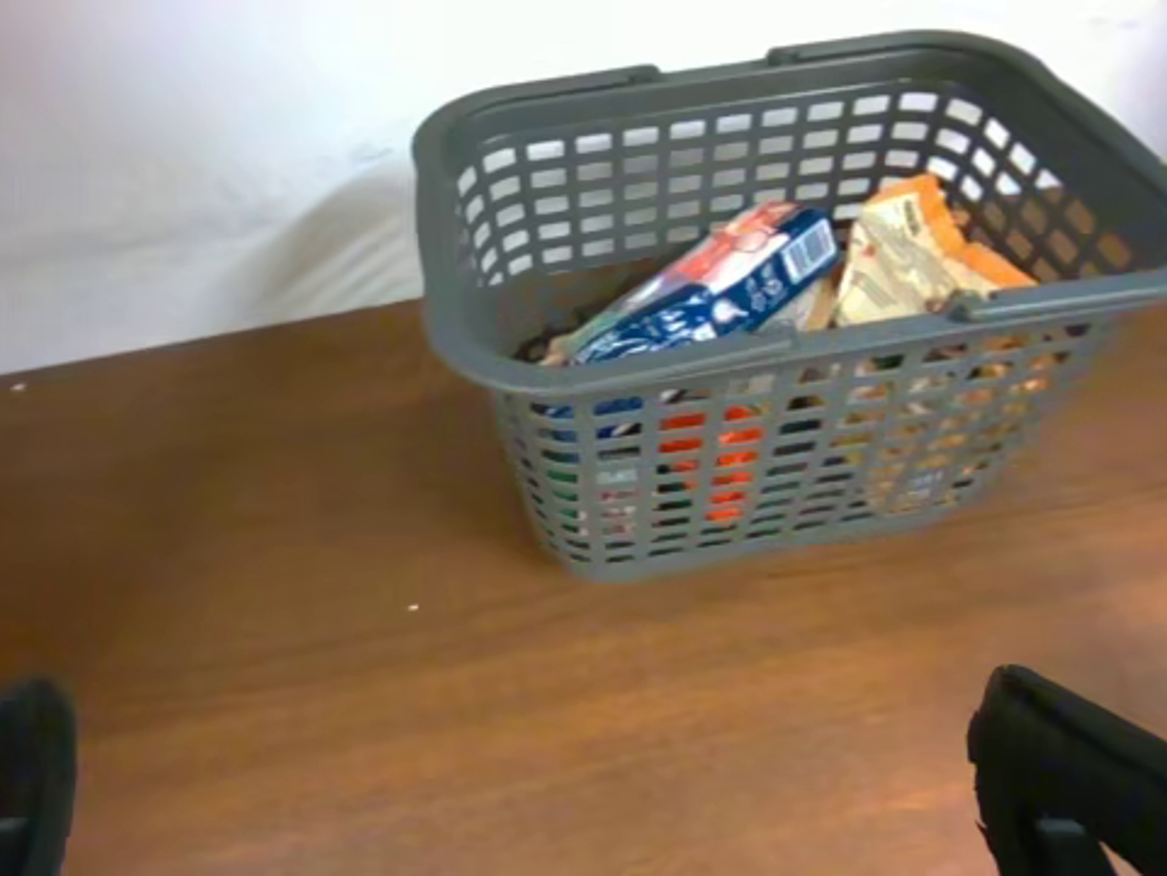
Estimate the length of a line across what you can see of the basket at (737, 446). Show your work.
Actual span ≈ 36.3 cm
Edges: (794, 46), (867, 535)
Span in the image = √((867 - 794)² + (535 - 46)²) = 494 px
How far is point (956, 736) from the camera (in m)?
0.53
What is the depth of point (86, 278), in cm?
75.0
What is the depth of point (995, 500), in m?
0.65
